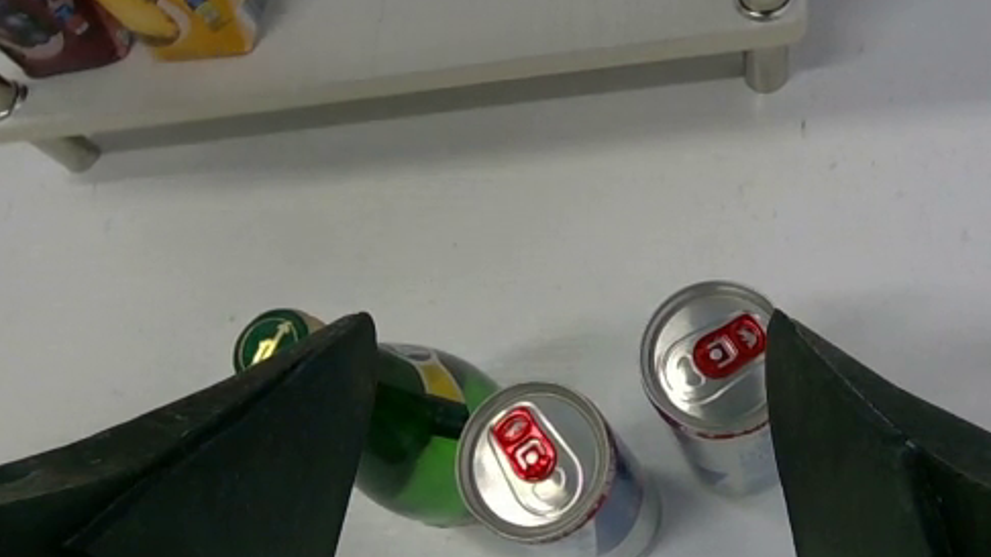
Query: Looking at the image, how far left or right of the fingertips is the silver can at <549, 478>? (in m)
Result: 0.010 to the left
Query: Looking at the image, how far left or right of the fingertips is the green bottle at <431, 390>? (in m)
Result: 0.056 to the left
Query: How much farther forward along the tool axis is the green bottle at <431, 390> than the fingertips? (in m)
Result: 0.064
